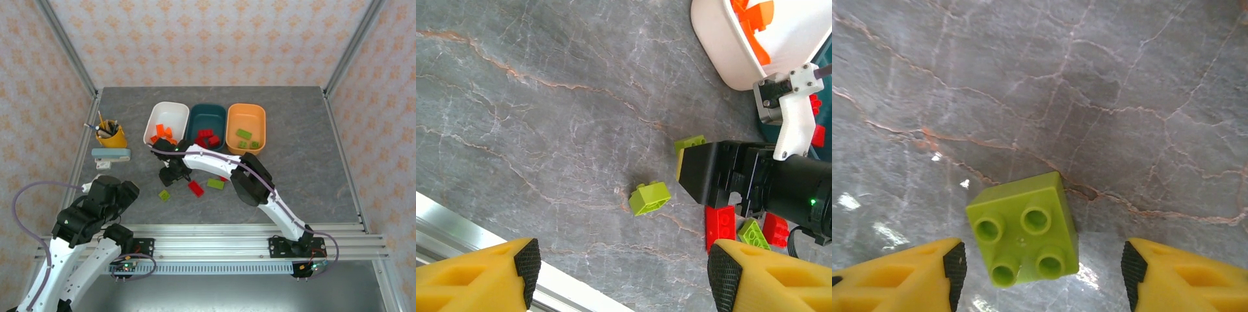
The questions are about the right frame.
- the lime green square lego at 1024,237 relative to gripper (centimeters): left by 0.6 / up by 1.2 / back by 0.6
